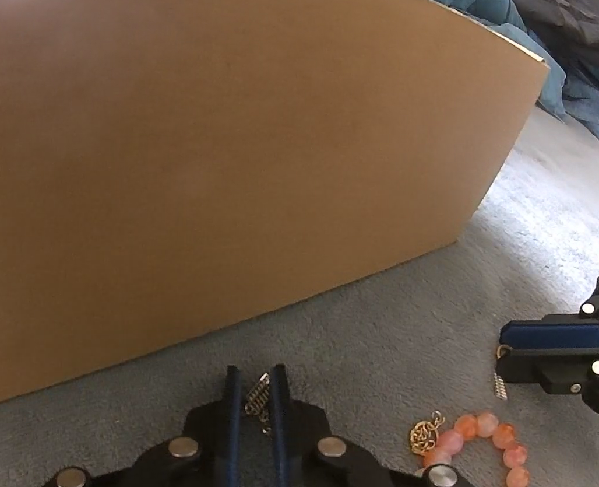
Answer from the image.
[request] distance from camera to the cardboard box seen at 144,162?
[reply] 5.8 cm.
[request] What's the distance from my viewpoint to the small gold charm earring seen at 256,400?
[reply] 10.5 cm.
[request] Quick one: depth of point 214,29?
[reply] 4.7 cm.
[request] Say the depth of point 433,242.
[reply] 16.5 cm.
